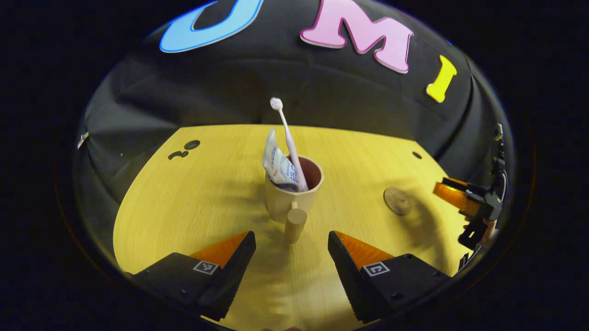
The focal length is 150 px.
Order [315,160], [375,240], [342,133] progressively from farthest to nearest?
[342,133] > [315,160] > [375,240]

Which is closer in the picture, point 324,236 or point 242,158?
point 324,236

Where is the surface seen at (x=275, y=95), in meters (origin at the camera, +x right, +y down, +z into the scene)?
(-0.051, -0.240, 0.379)

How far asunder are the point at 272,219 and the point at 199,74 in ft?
1.525

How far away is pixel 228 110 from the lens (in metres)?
0.405

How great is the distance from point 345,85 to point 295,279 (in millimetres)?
512

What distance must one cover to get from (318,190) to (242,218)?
0.138m

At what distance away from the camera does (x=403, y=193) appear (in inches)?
11.54

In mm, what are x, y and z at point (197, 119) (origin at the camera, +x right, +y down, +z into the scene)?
(-339, -195, 412)

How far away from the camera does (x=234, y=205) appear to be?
9.27 inches

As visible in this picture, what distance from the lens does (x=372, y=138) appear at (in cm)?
49.4

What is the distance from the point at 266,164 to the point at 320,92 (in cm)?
35.8

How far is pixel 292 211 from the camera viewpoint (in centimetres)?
13.5

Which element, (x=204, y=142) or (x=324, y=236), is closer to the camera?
(x=324, y=236)

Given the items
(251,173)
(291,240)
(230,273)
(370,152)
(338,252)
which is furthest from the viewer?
(370,152)

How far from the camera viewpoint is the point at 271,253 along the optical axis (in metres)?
0.180

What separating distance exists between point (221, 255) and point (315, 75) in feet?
1.478

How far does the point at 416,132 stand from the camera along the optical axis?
0.489 metres

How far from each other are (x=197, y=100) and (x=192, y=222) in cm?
40.6

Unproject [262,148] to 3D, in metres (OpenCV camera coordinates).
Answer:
(-0.082, -0.059, 0.375)

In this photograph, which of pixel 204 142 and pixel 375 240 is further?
pixel 204 142

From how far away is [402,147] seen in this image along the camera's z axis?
0.485 m

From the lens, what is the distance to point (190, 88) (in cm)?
30.1
